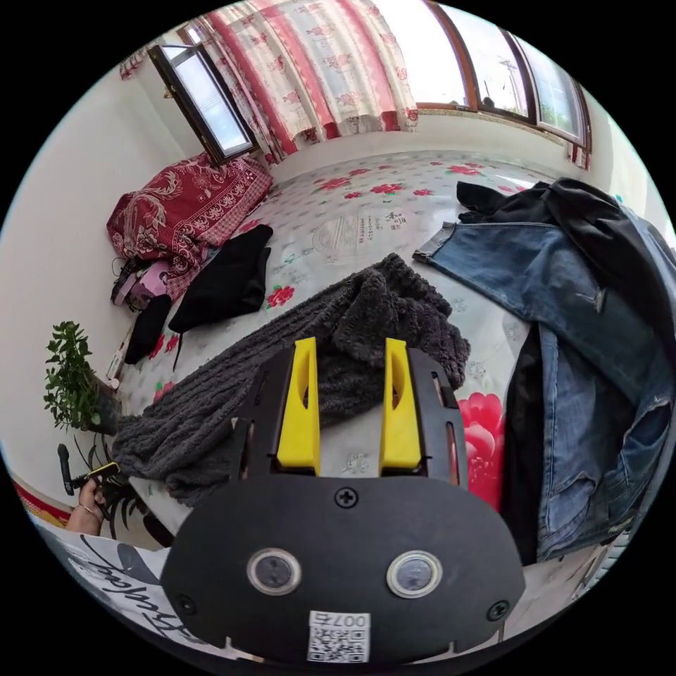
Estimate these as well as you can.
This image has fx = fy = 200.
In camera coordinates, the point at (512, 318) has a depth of 29.1 cm.
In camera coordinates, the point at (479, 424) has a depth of 23.4 cm.
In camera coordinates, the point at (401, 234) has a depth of 49.5 cm.
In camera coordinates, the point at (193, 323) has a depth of 48.2 cm.
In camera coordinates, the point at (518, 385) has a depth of 22.4 cm.
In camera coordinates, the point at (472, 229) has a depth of 38.5 cm.
